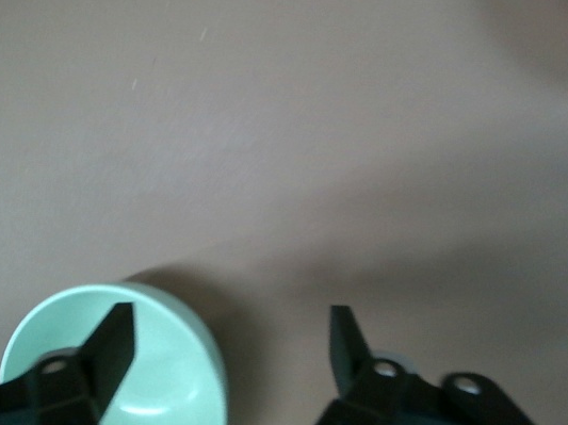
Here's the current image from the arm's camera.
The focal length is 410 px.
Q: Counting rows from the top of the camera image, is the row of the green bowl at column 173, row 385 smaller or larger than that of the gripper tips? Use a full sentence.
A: The row number is larger for the green bowl at column 173, row 385.
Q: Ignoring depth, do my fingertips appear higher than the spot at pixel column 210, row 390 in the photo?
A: Yes.
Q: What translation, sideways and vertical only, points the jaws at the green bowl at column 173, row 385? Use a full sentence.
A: Lining up the fingers on the green bowl means moving them 4.8 cm left and 9.5 cm down.
